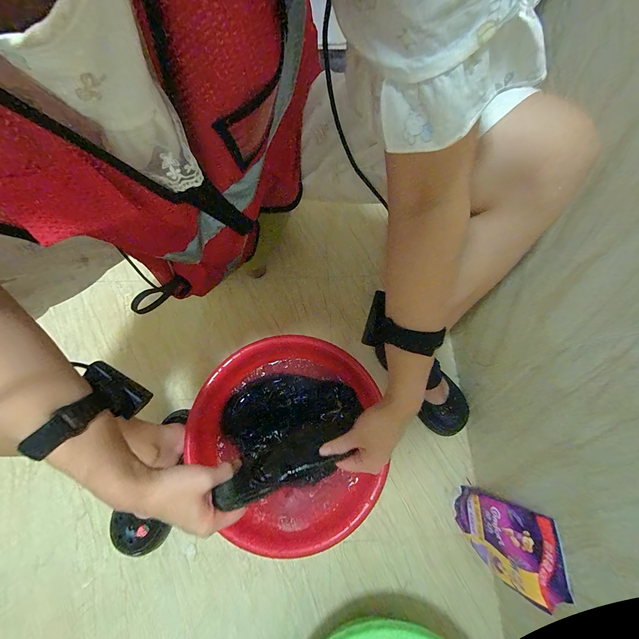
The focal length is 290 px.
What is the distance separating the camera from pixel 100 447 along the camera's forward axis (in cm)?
27.1

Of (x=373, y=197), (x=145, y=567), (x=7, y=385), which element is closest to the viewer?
(x=7, y=385)

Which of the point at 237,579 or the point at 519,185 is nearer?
the point at 519,185

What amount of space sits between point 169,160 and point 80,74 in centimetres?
6.3

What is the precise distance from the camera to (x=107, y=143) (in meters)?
0.19

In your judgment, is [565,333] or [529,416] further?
[529,416]

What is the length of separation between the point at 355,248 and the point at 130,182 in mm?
630

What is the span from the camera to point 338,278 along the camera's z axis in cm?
76.6

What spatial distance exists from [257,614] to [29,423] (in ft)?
1.90

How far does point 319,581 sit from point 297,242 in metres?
0.75

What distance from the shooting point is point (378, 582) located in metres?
0.57

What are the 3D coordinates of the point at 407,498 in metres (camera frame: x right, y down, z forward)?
(0.184, 0.372, 0.606)

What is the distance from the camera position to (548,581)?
0.43 meters

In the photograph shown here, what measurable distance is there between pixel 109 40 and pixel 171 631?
32.77 inches

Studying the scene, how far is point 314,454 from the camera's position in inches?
22.55

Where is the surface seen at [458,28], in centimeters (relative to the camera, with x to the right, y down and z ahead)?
(7.4, -15.4, 15.5)

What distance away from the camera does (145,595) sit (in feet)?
1.81

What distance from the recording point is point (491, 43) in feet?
0.54

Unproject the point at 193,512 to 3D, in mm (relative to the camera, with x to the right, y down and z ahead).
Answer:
(-130, 199, 299)

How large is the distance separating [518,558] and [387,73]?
67.1cm

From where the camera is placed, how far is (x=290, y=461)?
0.57 metres

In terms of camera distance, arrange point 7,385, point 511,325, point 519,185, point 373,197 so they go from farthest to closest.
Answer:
point 511,325
point 519,185
point 373,197
point 7,385

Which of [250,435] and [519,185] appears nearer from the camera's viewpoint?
[519,185]
